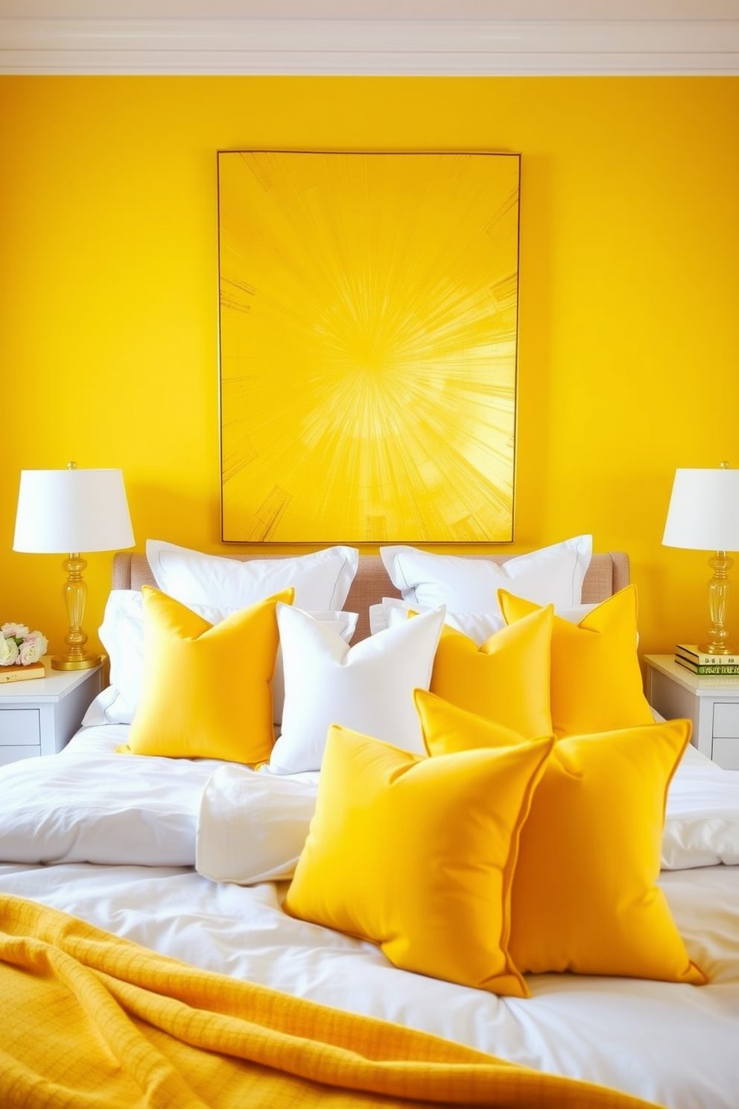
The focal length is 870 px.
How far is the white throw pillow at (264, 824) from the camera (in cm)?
169.0
